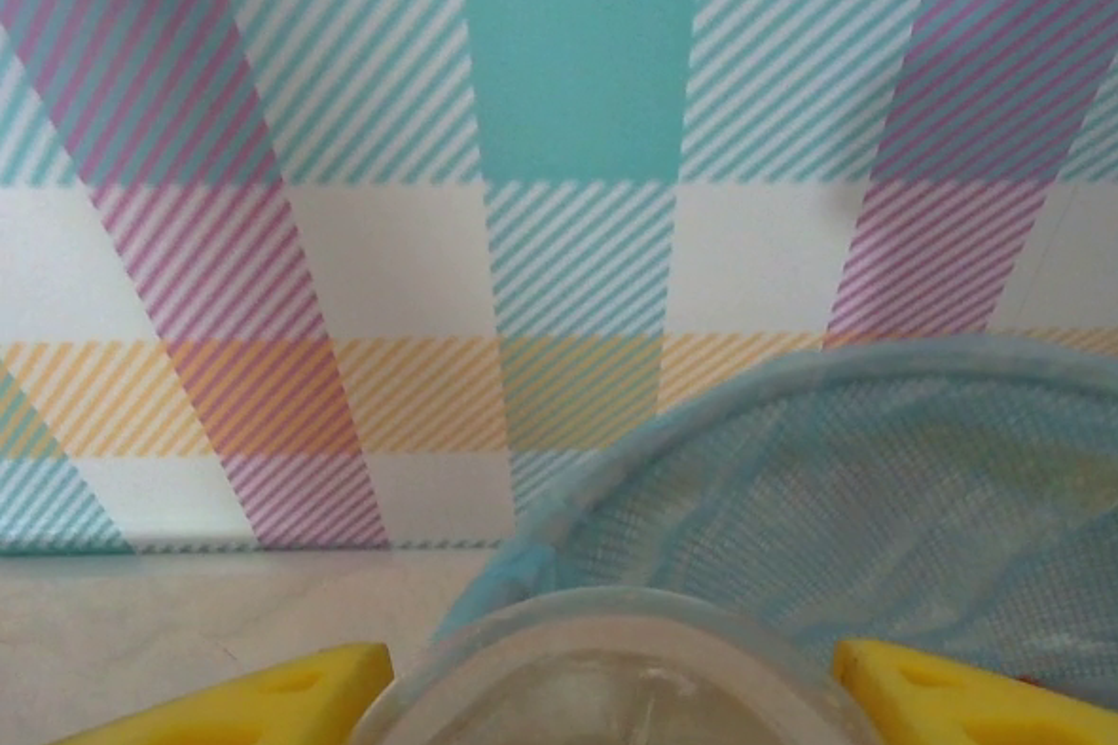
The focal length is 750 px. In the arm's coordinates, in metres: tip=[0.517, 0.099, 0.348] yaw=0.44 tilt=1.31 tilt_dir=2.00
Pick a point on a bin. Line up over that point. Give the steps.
Bin: pixel (910, 493)
Spot straight below the gripper: (609, 681)
Offset right in the picture ~ 0.099 m
Offset up in the picture ~ 0.110 m
Picture right, in the arm's axes = (cos(yaw), sin(yaw)) = (cos(0.44), sin(0.44)) = (0.905, 0.426)
Picture up, in the arm's axes = (-sin(yaw), cos(yaw)) = (-0.426, 0.905)
Move = offset right * picture right + offset up * picture up = 0.099 * (0.905, 0.426) + 0.110 * (-0.426, 0.905) = (0.043, 0.142) m
New position = tip + move = (0.517, 0.099) + (0.043, 0.142) = (0.560, 0.241) m
Distance to move = sqrt(0.043**2 + 0.142**2) = 0.148 m
Lined up before moving (within 0.02 m)? 0.148 >= 0.02, so no
